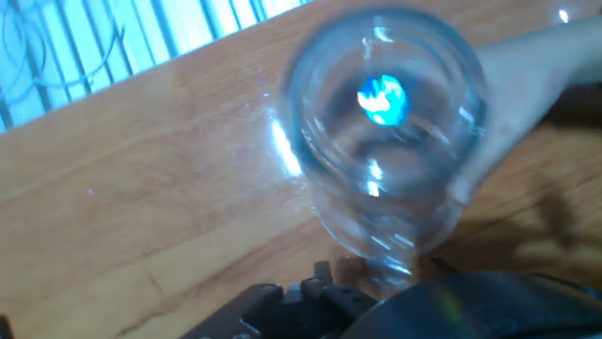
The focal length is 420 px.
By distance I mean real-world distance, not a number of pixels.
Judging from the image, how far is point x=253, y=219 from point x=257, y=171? 4.5 cm
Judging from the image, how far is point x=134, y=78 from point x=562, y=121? 39.9 cm
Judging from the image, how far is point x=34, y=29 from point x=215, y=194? 24.8 cm
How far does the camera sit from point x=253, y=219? 40.2 cm
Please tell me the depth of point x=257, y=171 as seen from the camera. 40.2 cm
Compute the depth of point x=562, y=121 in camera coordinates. 38.2 cm
